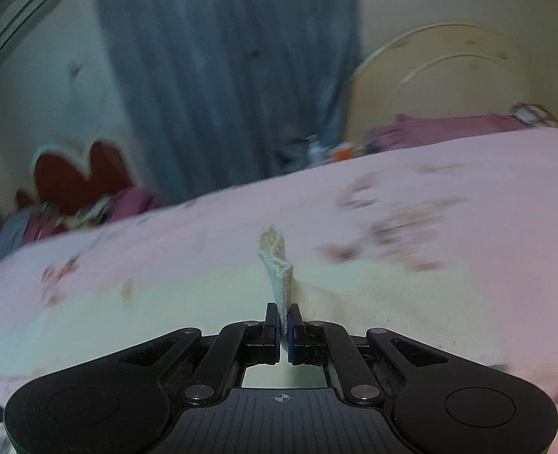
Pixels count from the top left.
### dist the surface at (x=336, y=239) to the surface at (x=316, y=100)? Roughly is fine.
125 cm

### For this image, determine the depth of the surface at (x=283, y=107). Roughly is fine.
140 cm

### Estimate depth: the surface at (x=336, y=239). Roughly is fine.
35 cm

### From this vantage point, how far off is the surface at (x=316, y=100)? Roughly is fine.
139 cm

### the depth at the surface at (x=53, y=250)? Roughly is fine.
56 cm

